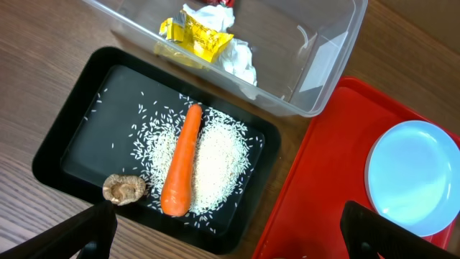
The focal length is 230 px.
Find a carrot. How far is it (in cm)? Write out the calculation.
Location: (176, 193)
Endpoints: (174, 215), (186, 115)
Size in the image = √((186 − 174)² + (215 − 115)²) = 101 px
Actual size ≈ 13.2 cm
Depth = focal length × actual size / size in the image = 230 × 13.2 / 101 = 30.1 cm
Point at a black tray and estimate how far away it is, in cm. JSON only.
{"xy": [77, 159], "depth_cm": 31.3}
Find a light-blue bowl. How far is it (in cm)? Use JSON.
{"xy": [412, 165], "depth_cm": 39.5}
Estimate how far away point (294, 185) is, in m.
0.360
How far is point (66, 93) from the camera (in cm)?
31.7
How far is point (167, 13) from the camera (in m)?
0.346
